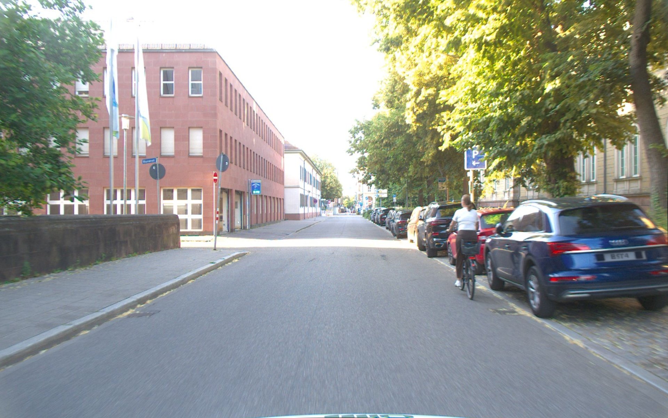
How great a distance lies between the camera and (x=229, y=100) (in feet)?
108

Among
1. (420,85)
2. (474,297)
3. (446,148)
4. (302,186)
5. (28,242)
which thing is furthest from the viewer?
(302,186)

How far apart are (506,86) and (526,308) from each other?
11.2 m

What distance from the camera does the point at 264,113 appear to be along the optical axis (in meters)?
48.3

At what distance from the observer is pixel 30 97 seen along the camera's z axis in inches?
433

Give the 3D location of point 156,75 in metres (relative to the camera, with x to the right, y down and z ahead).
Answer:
(-9.70, -6.54, 29.73)

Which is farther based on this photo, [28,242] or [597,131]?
[597,131]

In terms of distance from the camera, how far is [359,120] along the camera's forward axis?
161 ft

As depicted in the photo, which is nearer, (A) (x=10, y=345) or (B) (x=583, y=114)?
(A) (x=10, y=345)

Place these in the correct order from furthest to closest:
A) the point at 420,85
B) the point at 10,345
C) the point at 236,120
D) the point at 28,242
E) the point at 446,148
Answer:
the point at 236,120, the point at 446,148, the point at 420,85, the point at 28,242, the point at 10,345

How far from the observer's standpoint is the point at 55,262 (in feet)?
39.3

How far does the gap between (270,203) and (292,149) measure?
18.0 m

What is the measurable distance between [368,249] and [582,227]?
14132 millimetres

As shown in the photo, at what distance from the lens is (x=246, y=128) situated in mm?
39169

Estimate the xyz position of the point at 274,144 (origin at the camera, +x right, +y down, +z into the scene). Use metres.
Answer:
(-6.54, -5.84, 56.62)

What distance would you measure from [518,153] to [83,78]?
13148 mm

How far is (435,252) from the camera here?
18.6m

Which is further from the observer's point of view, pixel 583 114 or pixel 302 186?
pixel 302 186

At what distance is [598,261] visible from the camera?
7.50 metres

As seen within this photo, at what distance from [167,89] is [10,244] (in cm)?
2535

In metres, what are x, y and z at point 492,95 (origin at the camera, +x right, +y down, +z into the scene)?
(4.79, -3.27, 17.60)

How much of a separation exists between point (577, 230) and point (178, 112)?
25388mm

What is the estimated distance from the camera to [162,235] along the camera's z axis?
18760mm
